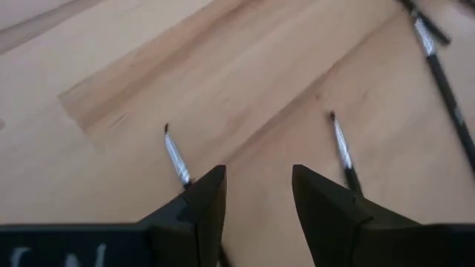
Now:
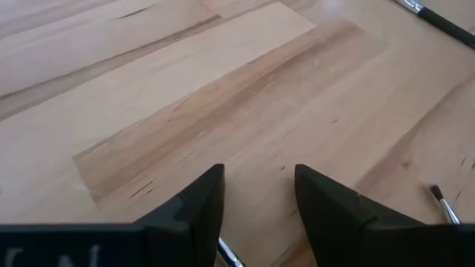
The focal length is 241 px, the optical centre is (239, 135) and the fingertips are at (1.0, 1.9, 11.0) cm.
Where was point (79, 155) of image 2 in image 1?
[62, 94]
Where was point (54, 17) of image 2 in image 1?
out of view
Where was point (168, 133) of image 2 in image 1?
[133, 76]
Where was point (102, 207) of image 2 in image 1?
[89, 134]
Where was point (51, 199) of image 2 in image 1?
[47, 129]
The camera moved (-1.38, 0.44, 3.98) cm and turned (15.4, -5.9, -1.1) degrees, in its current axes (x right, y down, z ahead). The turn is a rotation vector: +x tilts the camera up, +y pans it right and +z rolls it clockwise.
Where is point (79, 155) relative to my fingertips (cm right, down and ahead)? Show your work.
Same point in image 1: (62, 94)
Lens distortion: small
With the camera's turn undone = (62, 94) rotated by (-15.4, 5.9, 1.1) degrees = (99, 157)
Shift in x = 99 - 79 = 20 px
Pixels from centre = 99 - 239 = -140 px
Depth = (focal length × move right - pixels from centre × move ahead) / shift = (241 × (-1.38) - (-140) × 3.98) / 20 = (-332.58 - (-557.2)) / 20 = 224.62 / 20 = 11.2 cm
Right of the camera = (x - centre x) × depth / focal length = (79 - 239) × 11.2 / 241 = -7.4 cm
Down from the camera = (y - centre y) × depth / focal length = (155 - 135) × 11.2 / 241 = 0.9 cm
From the fingertips = (right, down, depth) - fingertips = (-7.4, 0.9, 11.2) - (1.0, 1.9, 11.0) = (-8.4, -1.0, 0.2) cm
Between the fingers? no
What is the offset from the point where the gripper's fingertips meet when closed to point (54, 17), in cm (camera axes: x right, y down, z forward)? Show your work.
Same point in image 1: out of view, so can't triangulate
Estimated depth ≈ 16.1 cm
Right of the camera ≈ -12.5 cm
Down from the camera ≈ -8.0 cm
From the fingertips = (right, down, depth) - fingertips = (-12.5, -8.0, 16.1) - (1.0, 1.9, 11.0) = (-13.5, -9.9, 5.1) cm
Between the fingers? no
